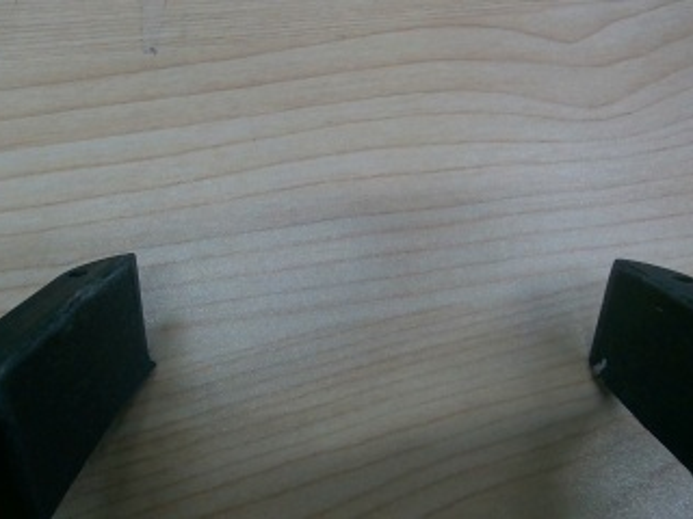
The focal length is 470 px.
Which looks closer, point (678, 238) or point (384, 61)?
point (678, 238)

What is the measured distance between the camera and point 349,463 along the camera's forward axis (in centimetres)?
9.2

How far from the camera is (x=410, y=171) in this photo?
121 millimetres

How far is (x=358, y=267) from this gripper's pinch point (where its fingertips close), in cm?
0.7

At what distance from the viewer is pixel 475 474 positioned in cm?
9.2

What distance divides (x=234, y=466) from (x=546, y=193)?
0.316 ft

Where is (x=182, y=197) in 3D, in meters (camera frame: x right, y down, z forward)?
(-0.041, -0.015, 0.115)

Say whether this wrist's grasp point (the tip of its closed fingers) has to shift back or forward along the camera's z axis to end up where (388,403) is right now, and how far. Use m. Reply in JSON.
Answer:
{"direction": "back", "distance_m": 0.017}

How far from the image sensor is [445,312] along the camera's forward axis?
106mm

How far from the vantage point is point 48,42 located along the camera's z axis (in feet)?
0.44

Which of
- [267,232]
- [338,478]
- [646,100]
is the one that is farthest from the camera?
[646,100]

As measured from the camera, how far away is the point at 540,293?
0.11m

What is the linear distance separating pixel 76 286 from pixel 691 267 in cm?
12.9

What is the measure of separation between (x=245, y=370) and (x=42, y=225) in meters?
0.06

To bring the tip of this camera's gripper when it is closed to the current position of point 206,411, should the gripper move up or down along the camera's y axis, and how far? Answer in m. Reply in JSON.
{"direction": "down", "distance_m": 0.024}

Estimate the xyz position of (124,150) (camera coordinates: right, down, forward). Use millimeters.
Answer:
(-58, -29, 121)

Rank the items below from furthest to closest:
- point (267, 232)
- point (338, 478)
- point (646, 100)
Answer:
point (646, 100)
point (267, 232)
point (338, 478)

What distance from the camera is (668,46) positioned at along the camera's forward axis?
0.14 metres

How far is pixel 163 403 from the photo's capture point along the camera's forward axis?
95 millimetres

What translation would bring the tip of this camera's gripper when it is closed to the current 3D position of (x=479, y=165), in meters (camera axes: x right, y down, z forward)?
(0.030, -0.032, 0.009)

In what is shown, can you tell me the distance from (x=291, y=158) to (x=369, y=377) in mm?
59

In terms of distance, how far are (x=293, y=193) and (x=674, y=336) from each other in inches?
3.23

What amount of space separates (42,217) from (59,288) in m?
0.05

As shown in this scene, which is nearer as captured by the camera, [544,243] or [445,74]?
[544,243]

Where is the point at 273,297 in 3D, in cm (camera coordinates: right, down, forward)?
(-1.6, 0.9, 10.6)

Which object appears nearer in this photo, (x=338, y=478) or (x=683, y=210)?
(x=338, y=478)

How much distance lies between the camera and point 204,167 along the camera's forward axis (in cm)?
11.9
